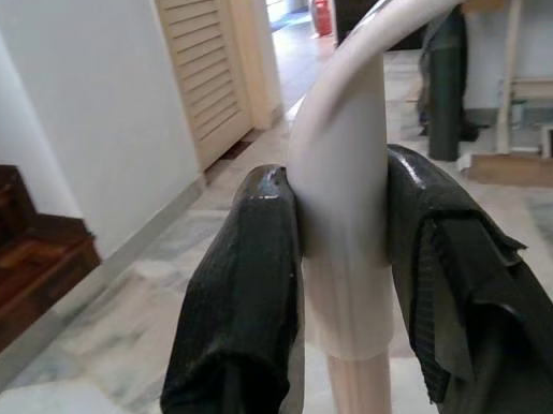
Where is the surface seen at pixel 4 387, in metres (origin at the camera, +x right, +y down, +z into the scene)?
(-0.615, 0.409, 1.034)

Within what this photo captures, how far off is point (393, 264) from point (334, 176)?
33 millimetres

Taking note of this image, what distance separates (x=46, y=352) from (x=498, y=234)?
124.5 cm

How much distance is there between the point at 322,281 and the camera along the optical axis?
93 mm

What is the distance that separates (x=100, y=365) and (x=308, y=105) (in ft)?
3.671

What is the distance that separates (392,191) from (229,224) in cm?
3.4

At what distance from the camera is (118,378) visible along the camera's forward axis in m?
1.007

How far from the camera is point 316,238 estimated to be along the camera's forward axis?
0.087 meters

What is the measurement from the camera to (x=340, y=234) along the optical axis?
8.7 cm

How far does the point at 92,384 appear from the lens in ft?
3.289

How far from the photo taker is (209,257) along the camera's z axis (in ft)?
0.237

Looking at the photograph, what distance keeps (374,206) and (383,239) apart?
0.47 inches

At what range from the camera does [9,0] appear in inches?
38.01

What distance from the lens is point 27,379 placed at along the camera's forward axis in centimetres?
104.6

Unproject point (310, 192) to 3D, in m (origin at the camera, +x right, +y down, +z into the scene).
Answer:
(0.006, -0.003, 0.080)

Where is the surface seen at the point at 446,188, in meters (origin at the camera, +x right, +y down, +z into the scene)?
(0.033, -0.004, 0.082)

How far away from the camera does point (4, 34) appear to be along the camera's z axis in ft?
3.169
